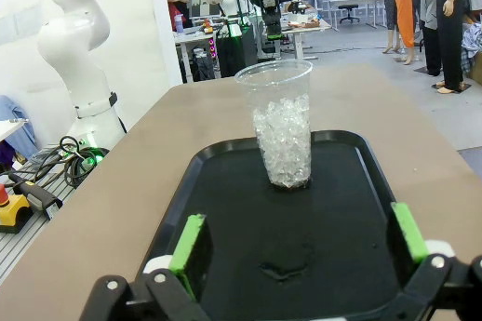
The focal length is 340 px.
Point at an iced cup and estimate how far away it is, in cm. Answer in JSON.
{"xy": [275, 86], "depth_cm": 34.8}
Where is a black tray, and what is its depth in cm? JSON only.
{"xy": [323, 231], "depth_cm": 32.2}
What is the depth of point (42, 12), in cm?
173.7
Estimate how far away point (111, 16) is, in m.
1.708
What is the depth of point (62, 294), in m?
0.267
